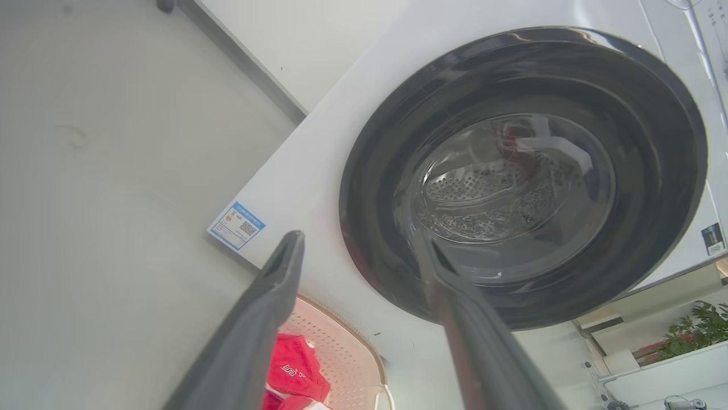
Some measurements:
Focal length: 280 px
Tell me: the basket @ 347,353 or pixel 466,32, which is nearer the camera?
Pixel 466,32

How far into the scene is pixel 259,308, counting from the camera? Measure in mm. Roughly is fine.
Roughly 72 mm

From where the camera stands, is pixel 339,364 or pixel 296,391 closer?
Pixel 296,391

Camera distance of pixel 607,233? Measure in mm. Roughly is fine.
Roughly 386 mm

